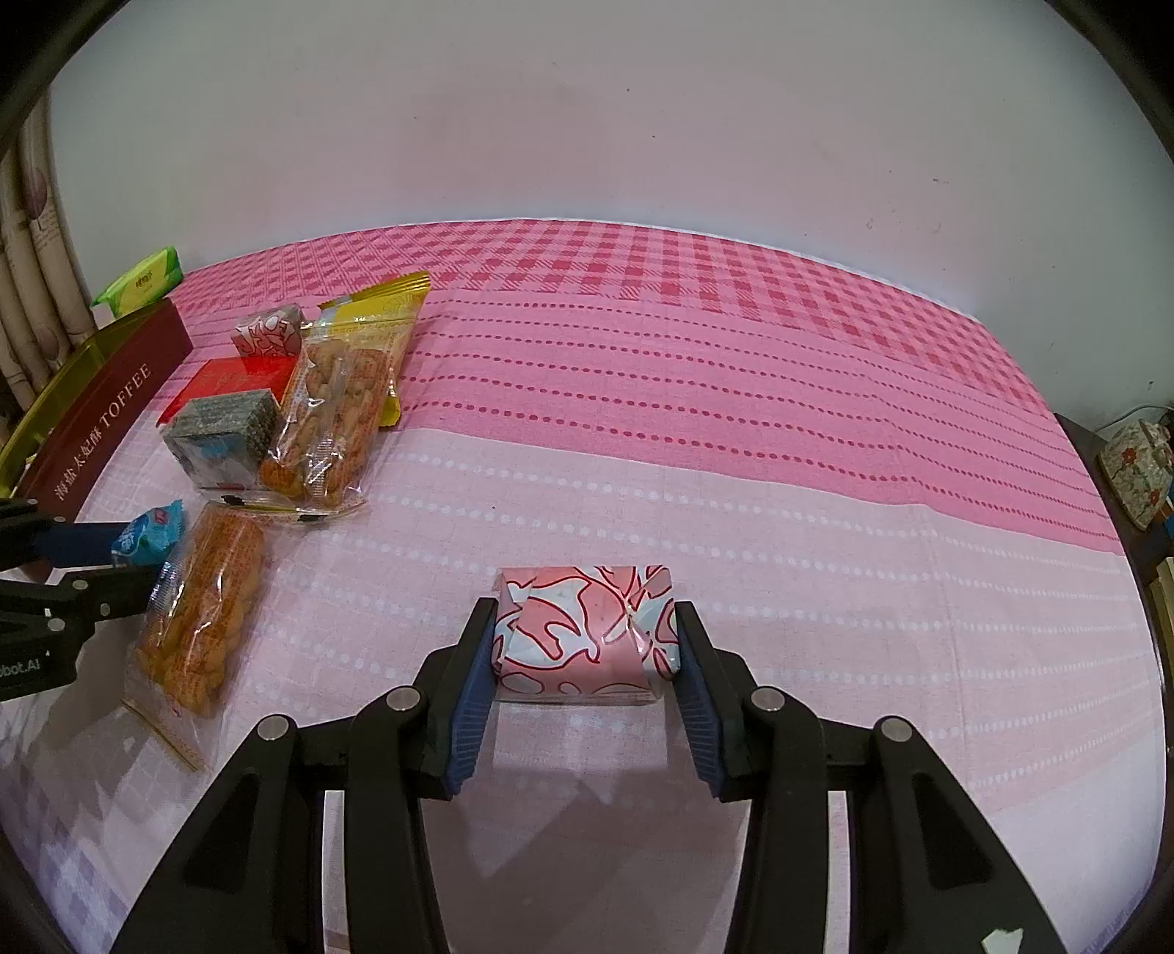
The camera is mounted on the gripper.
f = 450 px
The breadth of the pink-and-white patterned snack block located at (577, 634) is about 4.3 cm.
